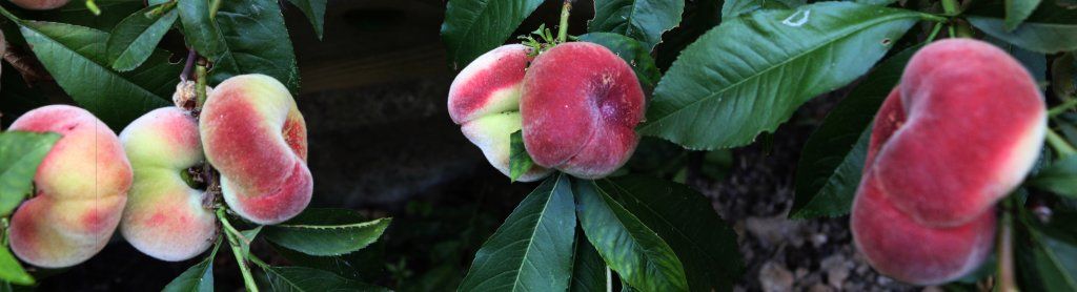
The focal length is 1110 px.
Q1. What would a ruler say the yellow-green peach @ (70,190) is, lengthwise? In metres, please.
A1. 0.062

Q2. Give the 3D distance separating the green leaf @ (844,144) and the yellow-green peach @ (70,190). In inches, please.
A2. 12.1

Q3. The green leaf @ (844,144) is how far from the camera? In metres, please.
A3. 0.457

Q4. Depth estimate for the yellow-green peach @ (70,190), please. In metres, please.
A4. 0.428

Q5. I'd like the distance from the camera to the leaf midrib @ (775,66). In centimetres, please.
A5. 44.6

